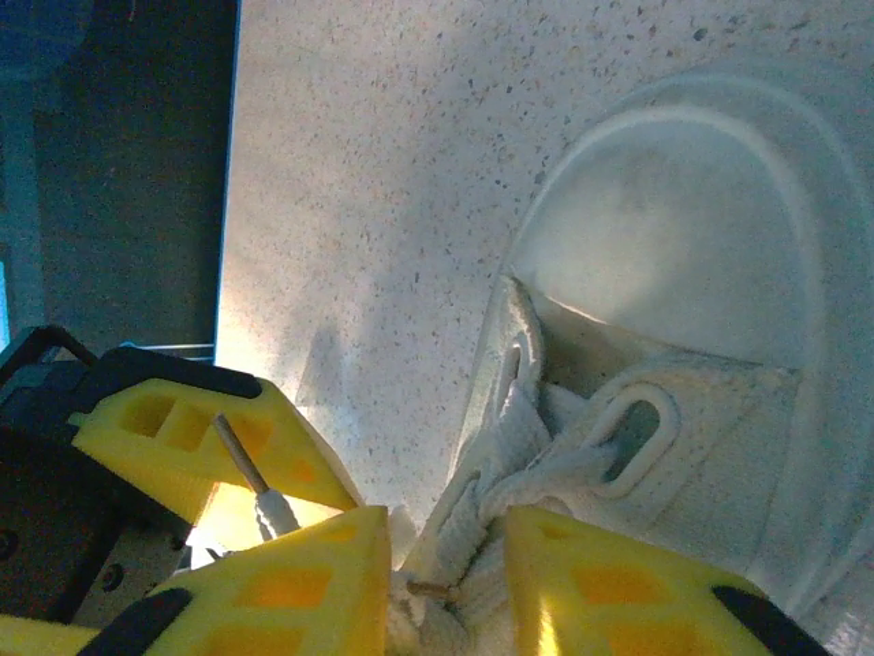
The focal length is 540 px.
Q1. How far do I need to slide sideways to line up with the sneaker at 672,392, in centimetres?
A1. Should be 3.8 centimetres right.

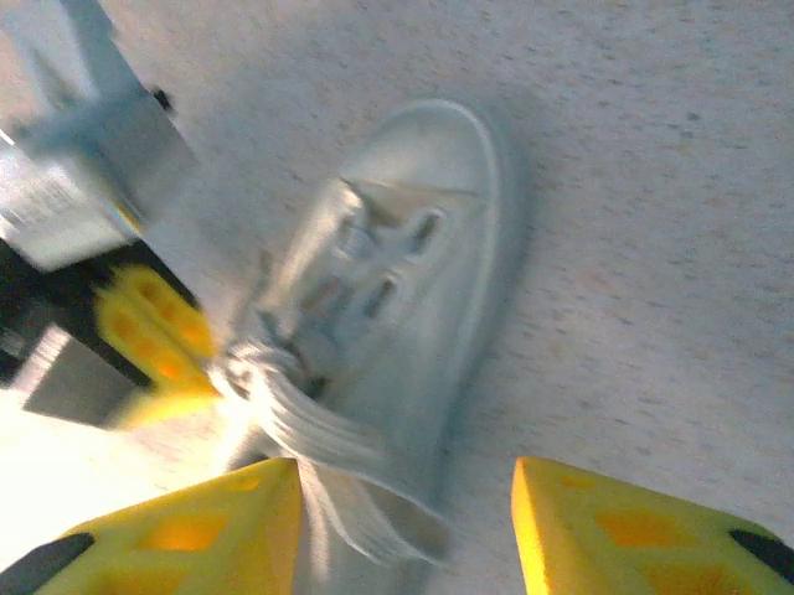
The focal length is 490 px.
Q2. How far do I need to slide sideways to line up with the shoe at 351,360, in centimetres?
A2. Should be 1.8 centimetres left.

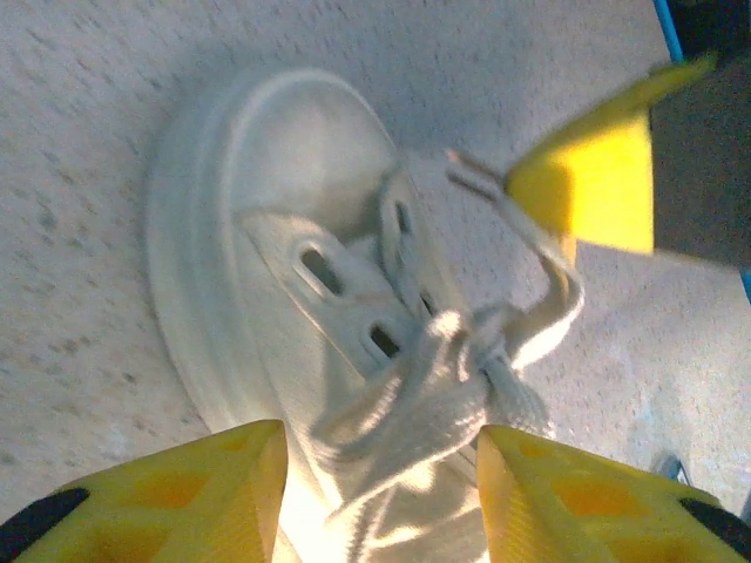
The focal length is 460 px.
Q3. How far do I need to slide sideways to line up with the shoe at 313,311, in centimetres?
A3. Should be 2.0 centimetres left.

